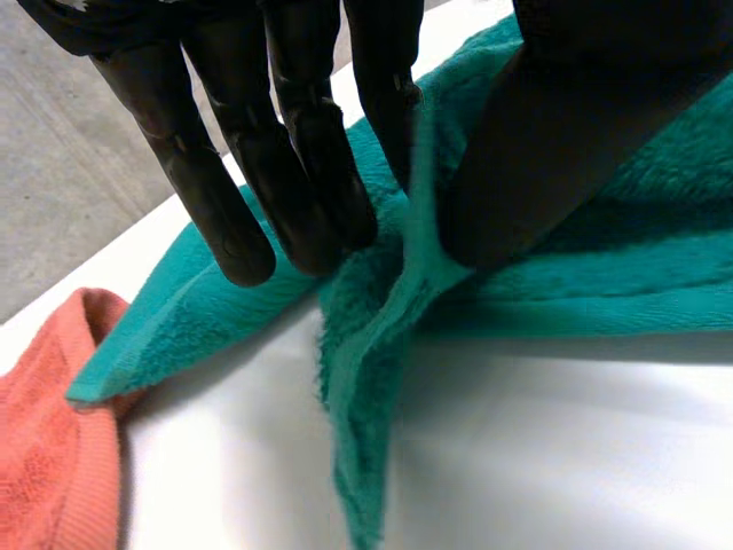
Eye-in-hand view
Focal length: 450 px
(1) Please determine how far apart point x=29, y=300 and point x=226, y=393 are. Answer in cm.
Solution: 44.7 cm.
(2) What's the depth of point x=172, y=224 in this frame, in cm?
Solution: 44.6 cm.
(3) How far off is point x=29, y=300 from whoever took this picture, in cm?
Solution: 48.6 cm.
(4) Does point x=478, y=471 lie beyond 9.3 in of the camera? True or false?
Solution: False.
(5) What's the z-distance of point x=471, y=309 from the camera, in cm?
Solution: 15.1 cm.
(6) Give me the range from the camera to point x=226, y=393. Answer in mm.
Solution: 170 mm.
